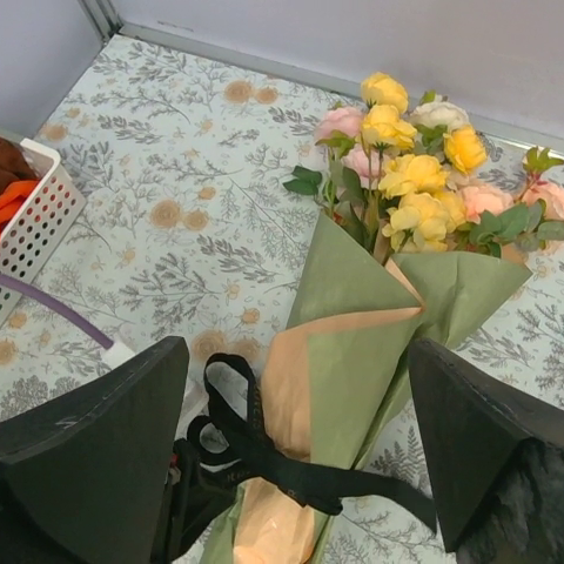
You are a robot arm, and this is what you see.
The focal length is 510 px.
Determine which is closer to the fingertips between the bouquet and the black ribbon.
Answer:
black ribbon
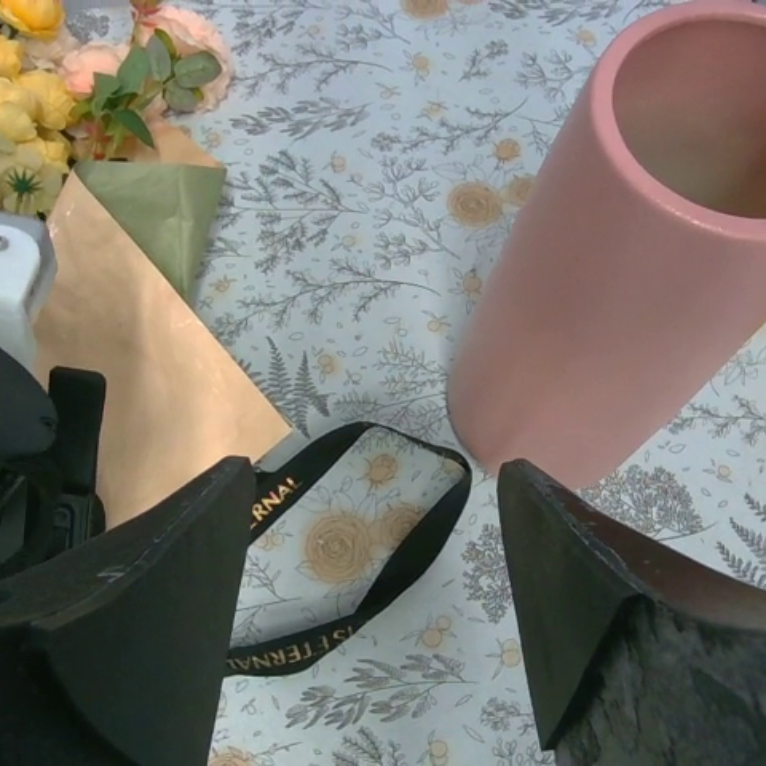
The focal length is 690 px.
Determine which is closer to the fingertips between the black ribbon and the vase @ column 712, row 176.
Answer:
vase
